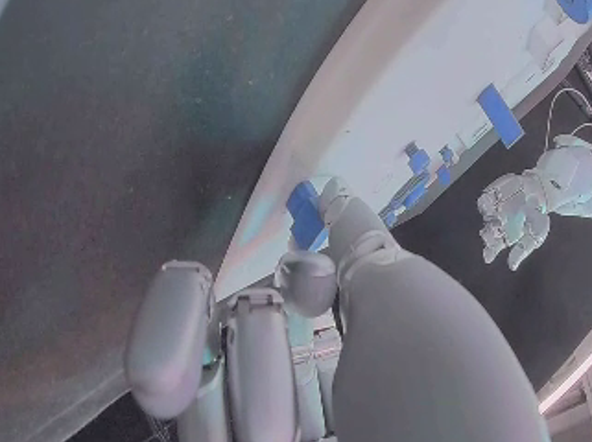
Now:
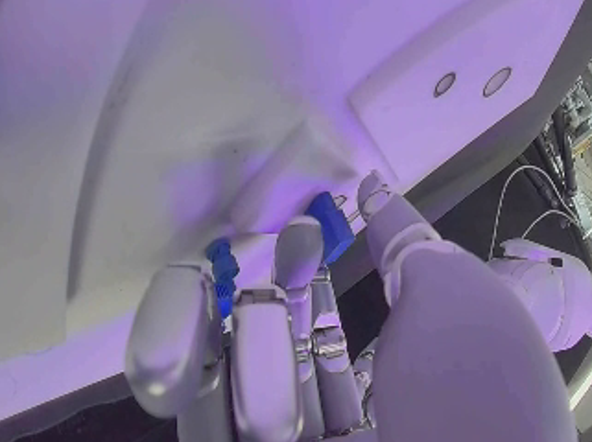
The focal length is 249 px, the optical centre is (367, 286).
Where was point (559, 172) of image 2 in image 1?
out of view
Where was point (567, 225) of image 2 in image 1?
out of view
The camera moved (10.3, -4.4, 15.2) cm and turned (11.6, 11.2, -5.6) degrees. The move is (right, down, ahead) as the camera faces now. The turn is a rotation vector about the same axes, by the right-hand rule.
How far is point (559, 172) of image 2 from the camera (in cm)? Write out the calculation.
Same point in image 1: out of view, so can't triangulate
Estimated depth ≈ 55.8 cm
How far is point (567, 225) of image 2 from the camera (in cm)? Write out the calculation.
Same point in image 1: out of view, so can't triangulate
Estimated depth ≈ 55.6 cm
